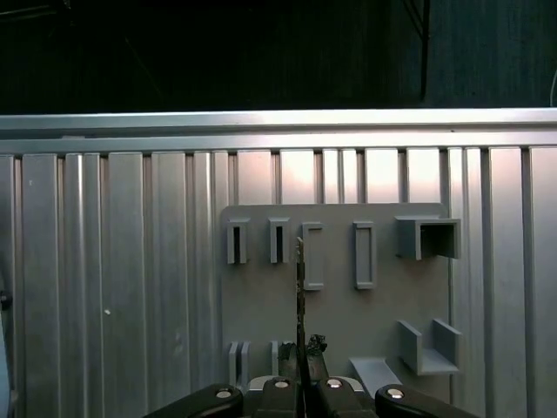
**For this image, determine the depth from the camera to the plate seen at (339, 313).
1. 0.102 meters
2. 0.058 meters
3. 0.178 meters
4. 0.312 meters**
4. 0.312 meters

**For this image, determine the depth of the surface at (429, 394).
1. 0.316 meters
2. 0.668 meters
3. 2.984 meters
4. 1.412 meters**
1. 0.316 meters

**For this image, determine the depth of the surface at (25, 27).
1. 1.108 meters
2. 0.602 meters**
1. 1.108 meters

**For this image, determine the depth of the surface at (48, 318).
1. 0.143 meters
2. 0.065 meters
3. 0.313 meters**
3. 0.313 meters

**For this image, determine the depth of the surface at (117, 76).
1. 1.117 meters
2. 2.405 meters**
1. 1.117 meters

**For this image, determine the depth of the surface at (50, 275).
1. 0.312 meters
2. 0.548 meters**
1. 0.312 meters

